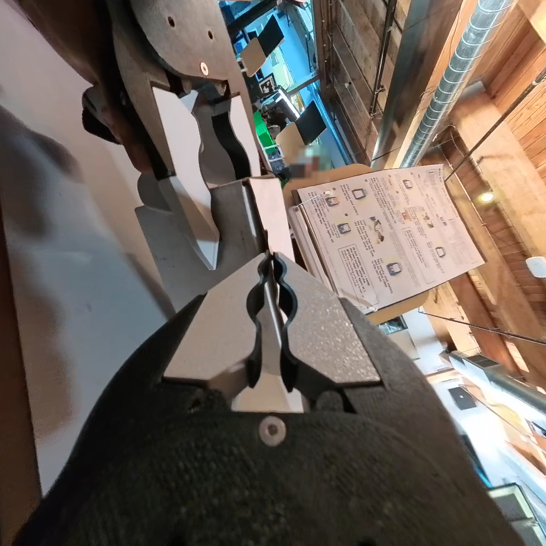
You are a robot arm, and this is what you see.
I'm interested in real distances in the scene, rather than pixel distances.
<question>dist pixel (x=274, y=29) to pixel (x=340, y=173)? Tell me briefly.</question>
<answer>Around 263 centimetres.</answer>
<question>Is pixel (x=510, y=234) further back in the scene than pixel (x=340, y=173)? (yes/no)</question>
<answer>yes</answer>
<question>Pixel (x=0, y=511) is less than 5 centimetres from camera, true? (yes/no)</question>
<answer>no</answer>
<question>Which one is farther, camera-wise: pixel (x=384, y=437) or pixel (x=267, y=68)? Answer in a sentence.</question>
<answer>Pixel (x=267, y=68) is further.</answer>
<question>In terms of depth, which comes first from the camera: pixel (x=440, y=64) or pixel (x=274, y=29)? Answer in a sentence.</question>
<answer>I'd say pixel (x=274, y=29).</answer>
